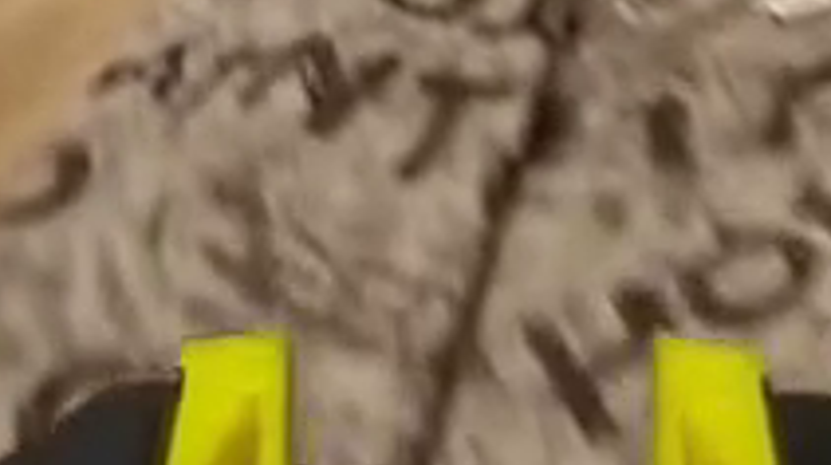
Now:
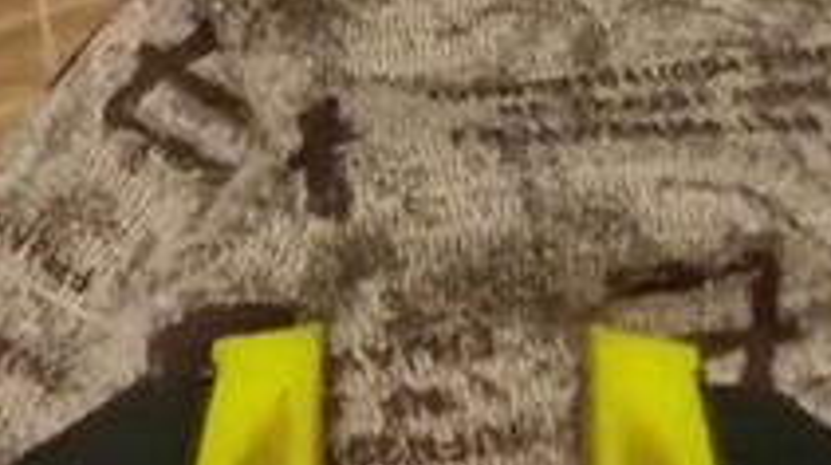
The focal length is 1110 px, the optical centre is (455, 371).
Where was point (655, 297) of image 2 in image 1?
out of view
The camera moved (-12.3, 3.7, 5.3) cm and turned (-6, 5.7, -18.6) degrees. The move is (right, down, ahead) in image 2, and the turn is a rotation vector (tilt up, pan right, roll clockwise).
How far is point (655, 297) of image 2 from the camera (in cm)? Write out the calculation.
Same point in image 1: out of view, so can't triangulate
Depth ≈ 19.8 cm
